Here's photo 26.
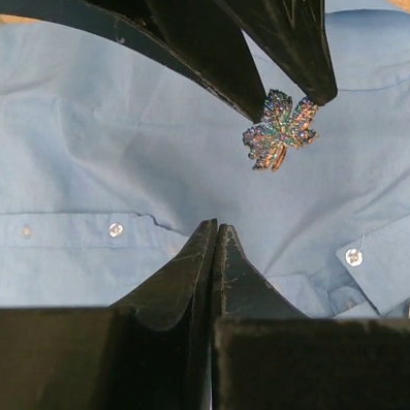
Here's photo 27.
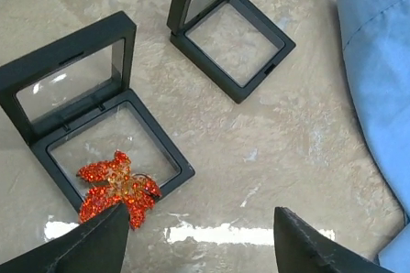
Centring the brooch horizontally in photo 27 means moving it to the right.
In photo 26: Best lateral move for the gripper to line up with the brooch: right.
